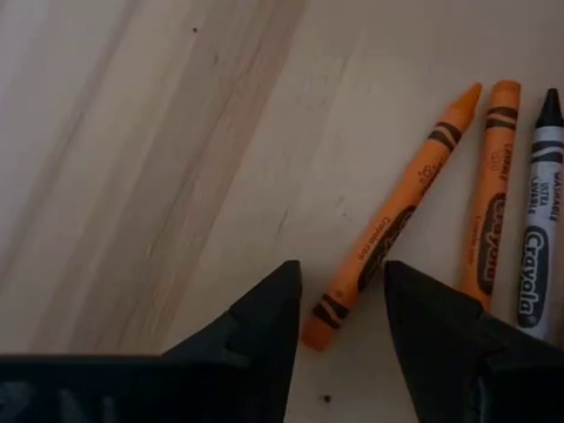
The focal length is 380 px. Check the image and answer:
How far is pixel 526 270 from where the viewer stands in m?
0.103

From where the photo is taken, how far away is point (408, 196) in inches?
4.11

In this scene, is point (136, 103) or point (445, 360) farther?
point (136, 103)

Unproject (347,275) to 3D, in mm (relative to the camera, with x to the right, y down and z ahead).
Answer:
(18, 18, 103)

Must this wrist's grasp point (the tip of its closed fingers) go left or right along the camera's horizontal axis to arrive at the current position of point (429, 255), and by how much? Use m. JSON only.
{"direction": "right", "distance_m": 0.024}

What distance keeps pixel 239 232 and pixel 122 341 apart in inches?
1.73

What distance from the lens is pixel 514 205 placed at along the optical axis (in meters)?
0.109

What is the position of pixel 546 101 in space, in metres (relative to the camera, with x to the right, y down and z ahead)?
(0.080, -0.033, 0.108)

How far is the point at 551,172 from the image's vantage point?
0.104 meters

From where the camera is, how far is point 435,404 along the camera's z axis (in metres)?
0.072

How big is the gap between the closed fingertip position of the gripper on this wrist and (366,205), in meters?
0.023

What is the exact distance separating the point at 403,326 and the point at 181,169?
75mm

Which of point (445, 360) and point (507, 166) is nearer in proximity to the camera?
point (445, 360)

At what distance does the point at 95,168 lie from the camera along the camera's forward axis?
0.378ft

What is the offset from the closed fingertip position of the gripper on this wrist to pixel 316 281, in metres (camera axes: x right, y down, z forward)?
(-0.009, 0.000, 0.001)

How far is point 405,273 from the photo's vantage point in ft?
0.304

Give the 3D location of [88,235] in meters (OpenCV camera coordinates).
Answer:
(-0.055, 0.007, 0.113)

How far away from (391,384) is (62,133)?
0.393ft

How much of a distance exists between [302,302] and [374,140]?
0.052 meters

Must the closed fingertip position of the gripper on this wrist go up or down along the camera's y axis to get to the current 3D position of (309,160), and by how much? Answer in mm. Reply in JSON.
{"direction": "up", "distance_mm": 35}

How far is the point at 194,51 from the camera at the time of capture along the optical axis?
0.388 feet

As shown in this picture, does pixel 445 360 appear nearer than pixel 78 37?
Yes

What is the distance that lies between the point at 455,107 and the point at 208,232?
8.1 cm

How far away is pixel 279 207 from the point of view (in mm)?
112
